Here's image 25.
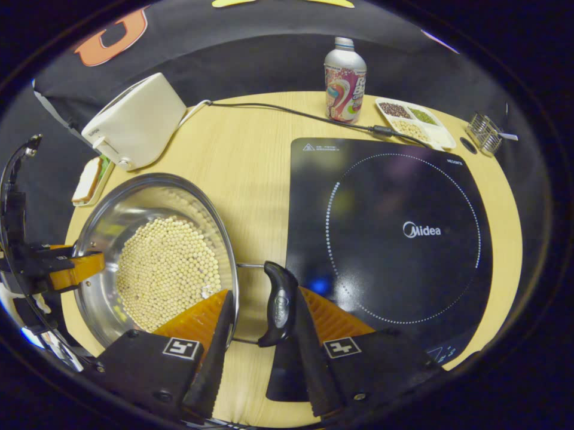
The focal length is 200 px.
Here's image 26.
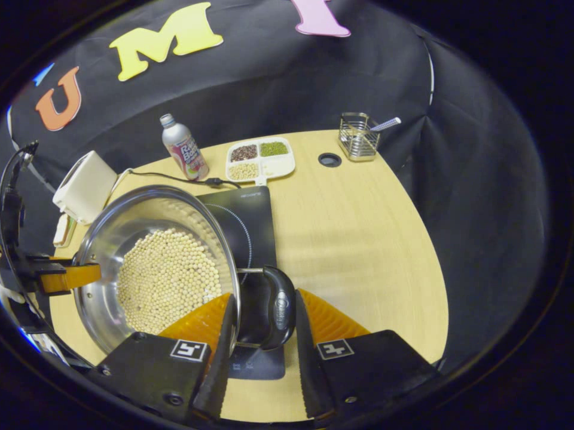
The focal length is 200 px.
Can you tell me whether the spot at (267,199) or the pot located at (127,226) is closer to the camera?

The pot located at (127,226)

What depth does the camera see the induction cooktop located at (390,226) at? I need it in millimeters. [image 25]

163 millimeters

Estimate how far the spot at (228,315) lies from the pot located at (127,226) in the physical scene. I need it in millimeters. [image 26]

219 millimeters

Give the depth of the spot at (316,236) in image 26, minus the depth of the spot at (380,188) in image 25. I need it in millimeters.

130 millimeters

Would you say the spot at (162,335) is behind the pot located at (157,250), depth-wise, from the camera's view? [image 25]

No

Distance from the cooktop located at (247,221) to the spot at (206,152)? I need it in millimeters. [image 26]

339 millimeters

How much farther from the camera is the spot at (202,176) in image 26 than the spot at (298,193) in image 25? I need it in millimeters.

226 millimeters

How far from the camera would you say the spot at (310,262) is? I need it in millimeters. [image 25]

162 millimeters

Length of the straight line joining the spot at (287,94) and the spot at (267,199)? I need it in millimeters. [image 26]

393 millimeters

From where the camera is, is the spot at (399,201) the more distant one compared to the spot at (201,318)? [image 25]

Yes

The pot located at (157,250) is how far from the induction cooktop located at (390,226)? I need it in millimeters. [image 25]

270 millimeters

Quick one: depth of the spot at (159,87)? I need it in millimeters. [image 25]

260 millimeters

